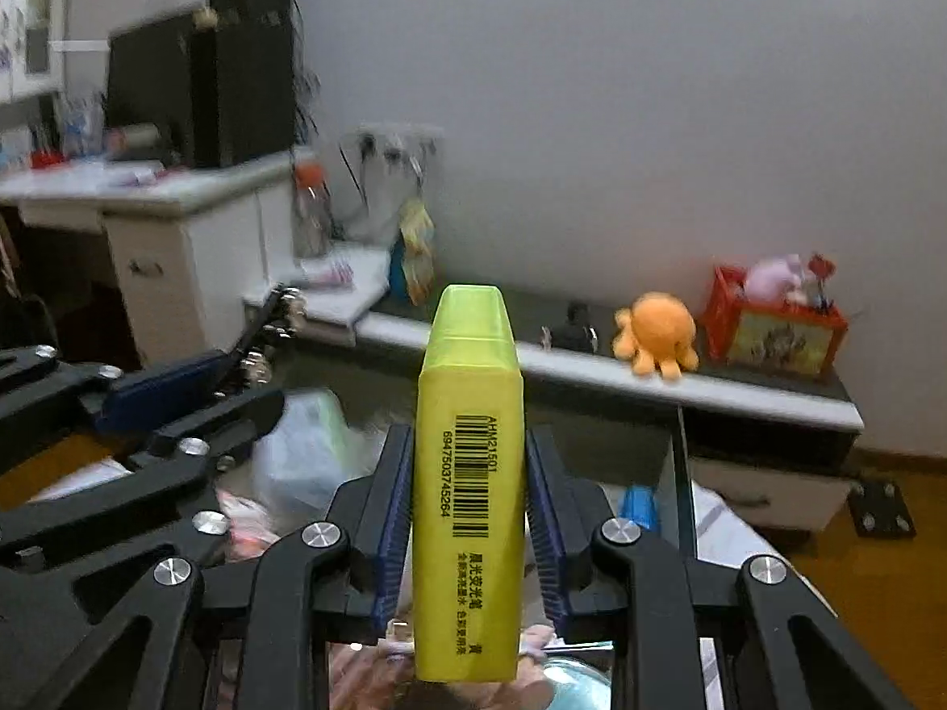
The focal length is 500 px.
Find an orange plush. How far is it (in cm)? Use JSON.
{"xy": [657, 333], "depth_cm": 97.4}
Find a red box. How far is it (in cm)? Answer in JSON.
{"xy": [787, 336], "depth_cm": 97.2}
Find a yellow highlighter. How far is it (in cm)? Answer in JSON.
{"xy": [469, 435], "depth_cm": 10.7}
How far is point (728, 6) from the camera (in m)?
0.878
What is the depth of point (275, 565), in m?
0.067
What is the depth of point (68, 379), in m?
0.117
